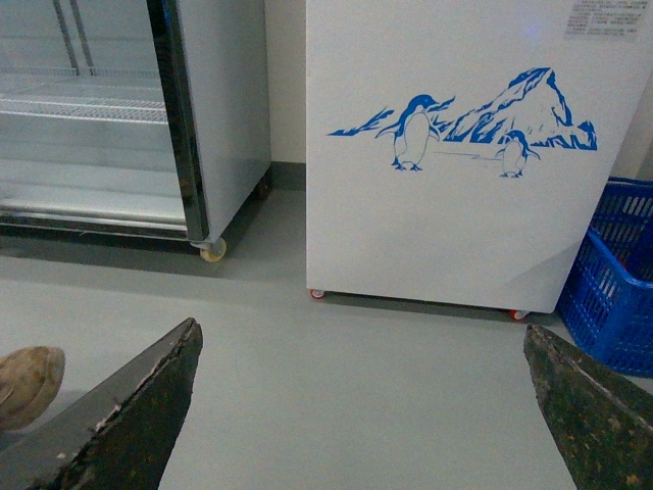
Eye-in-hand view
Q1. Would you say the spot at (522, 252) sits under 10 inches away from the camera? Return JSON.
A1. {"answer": false}

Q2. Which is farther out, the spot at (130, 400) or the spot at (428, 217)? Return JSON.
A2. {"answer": "spot at (428, 217)"}

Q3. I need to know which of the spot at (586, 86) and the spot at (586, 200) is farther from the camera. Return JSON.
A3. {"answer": "spot at (586, 200)"}

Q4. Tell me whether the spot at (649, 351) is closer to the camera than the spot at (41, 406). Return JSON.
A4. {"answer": false}

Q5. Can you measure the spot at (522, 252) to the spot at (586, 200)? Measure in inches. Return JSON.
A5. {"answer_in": 5.3}

